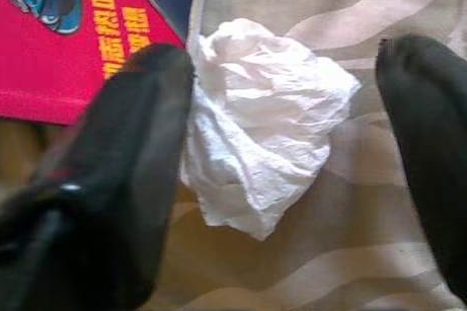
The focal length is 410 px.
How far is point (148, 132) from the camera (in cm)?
6.3
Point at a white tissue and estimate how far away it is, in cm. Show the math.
Pixel: (270, 99)
Opposite edges: (207, 223), (291, 40)
Size in the image = √((291 − 207)² + (223 − 40)²) = 201 px
Real size ≈ 5.2 cm
Depth = focal length × real size / size in the image = 410 × 5.2 / 201 = 10.6 cm
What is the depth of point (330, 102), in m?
0.103
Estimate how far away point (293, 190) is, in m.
0.099
